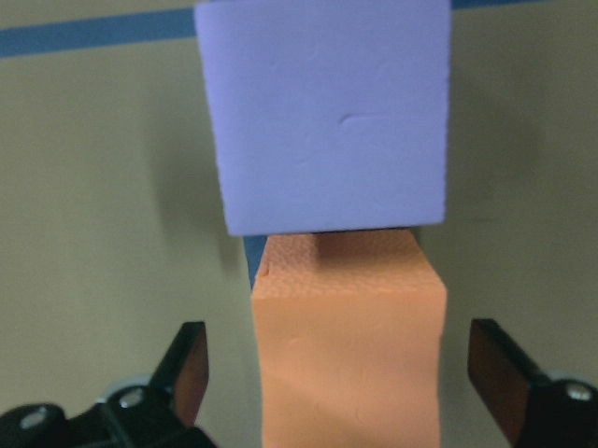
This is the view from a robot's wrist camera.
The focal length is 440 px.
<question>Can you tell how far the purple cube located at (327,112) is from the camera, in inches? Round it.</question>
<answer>4 inches</answer>
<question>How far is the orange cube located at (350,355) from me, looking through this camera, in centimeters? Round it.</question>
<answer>13 centimeters</answer>
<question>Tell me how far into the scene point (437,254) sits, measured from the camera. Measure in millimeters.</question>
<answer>185 millimeters</answer>
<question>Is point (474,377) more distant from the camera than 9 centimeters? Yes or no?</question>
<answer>yes</answer>
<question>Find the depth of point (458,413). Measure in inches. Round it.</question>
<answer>8 inches</answer>
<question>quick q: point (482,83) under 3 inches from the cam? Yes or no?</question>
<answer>no</answer>
